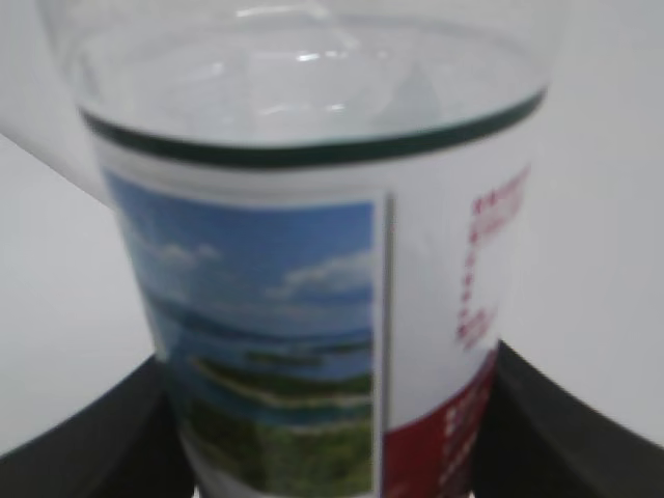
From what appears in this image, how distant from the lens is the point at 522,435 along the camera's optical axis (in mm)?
81

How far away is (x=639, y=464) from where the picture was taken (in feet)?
0.21

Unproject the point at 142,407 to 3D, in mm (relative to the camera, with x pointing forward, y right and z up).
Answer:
(80, -30, -28)

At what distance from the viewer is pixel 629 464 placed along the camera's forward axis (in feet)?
0.21

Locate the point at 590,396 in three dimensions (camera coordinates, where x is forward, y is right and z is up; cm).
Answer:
(23.0, 11.5, -7.5)

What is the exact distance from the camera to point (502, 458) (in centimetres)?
8.9

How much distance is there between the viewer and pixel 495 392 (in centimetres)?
9.2

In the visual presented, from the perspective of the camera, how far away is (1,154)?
42.7 centimetres

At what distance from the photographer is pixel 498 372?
0.301ft

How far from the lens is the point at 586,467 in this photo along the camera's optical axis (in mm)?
64

